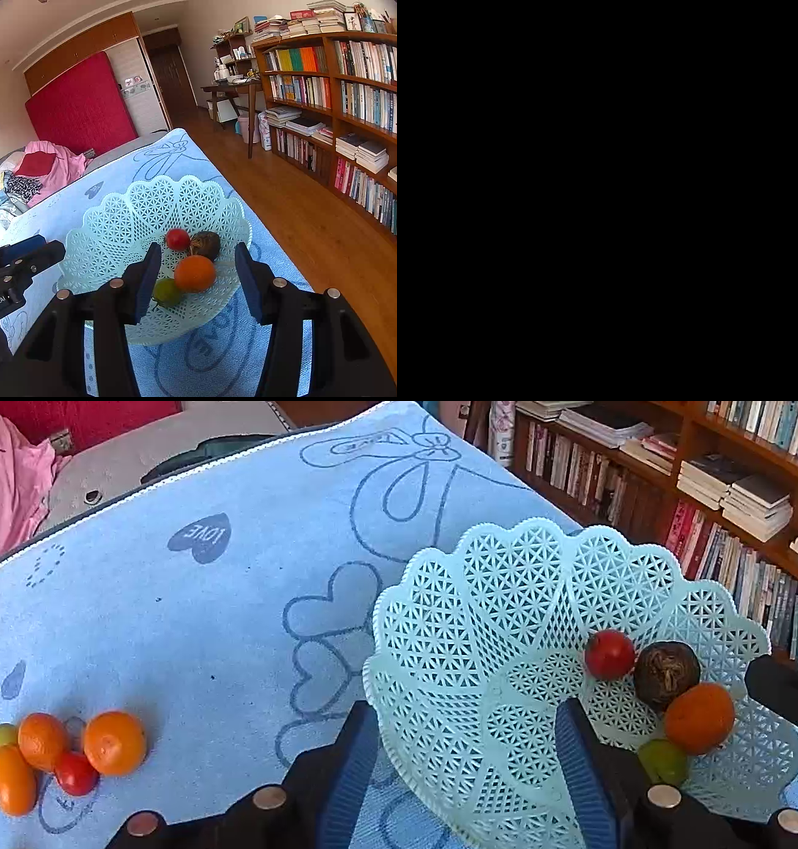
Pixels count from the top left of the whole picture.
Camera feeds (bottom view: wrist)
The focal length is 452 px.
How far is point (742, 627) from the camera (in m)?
0.23
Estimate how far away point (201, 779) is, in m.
0.20
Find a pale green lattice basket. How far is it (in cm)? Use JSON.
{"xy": [471, 638], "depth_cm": 24.9}
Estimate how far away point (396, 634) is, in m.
0.21
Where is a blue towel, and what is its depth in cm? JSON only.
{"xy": [192, 638], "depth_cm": 26.3}
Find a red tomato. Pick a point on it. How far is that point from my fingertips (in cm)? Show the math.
Where the fingertips would meet: pixel (465, 712), depth ≈ 13.1 cm
Red tomato: pixel (609, 654), depth ≈ 24.3 cm
Forward = object depth - fingertip depth = 24.3 - 13.1 = 11.2 cm
Right of the fingertips ≈ 8.0 cm
Down from the fingertips ≈ -0.1 cm
Total distance = √(forward² + right² + down²) = √(11.2² + 8.0² + (-0.1)²) = 13.8 cm
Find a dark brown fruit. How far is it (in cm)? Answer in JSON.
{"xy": [665, 674], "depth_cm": 22.3}
